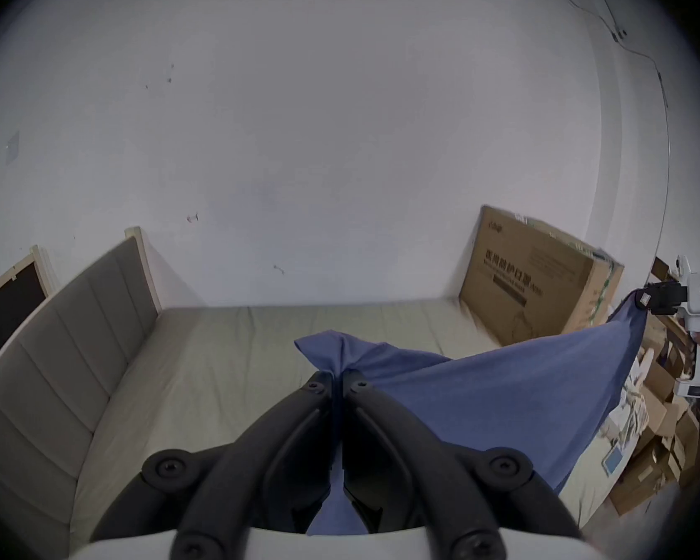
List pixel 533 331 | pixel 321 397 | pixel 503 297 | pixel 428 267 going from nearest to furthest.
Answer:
pixel 321 397, pixel 533 331, pixel 503 297, pixel 428 267

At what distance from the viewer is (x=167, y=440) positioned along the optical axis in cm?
38.9

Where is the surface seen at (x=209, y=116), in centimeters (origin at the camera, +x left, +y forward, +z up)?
(47.4, 58.8, 56.5)

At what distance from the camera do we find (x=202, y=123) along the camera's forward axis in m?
0.592

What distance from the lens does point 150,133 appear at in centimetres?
53.9

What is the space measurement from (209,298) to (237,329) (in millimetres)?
234

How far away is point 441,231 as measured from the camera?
3.323 feet

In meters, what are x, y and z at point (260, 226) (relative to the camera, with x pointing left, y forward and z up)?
(0.334, 0.828, 0.200)

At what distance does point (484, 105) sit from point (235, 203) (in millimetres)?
1142

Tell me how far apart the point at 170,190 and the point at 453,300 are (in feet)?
4.507

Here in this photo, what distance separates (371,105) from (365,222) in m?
0.456

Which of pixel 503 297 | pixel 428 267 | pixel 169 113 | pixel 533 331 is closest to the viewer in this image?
pixel 169 113

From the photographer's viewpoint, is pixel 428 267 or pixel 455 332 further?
pixel 428 267

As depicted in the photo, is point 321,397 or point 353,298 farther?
point 353,298

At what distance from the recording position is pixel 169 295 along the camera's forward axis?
854mm

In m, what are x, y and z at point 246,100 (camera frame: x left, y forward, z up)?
(0.339, 0.599, 0.608)

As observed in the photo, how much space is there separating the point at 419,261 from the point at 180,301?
1.104m

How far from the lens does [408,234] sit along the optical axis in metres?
0.986

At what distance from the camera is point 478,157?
875 millimetres

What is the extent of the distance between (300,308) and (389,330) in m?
0.385

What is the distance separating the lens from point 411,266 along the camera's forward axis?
3.492 ft

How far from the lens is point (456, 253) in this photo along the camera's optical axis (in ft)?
3.583

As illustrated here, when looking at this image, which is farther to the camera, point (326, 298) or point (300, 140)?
point (326, 298)
